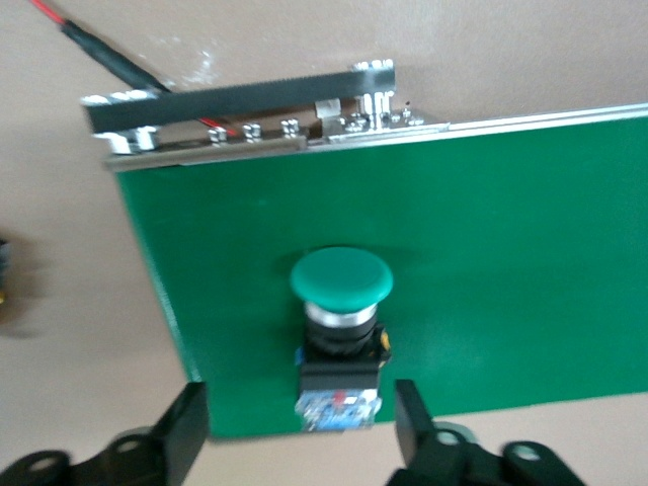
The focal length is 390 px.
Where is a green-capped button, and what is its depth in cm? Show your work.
Location: (342, 278)
Opposite edges: (291, 280), (392, 280)
Size in the image = 392 − 291 = 101 px
True size ≈ 4.2 cm
Distance from the camera = focal length × true size ÷ size in the image = 390 × 4.2 ÷ 101 = 16.2 cm
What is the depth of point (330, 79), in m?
0.160
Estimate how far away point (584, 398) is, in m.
0.207
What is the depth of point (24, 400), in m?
0.288
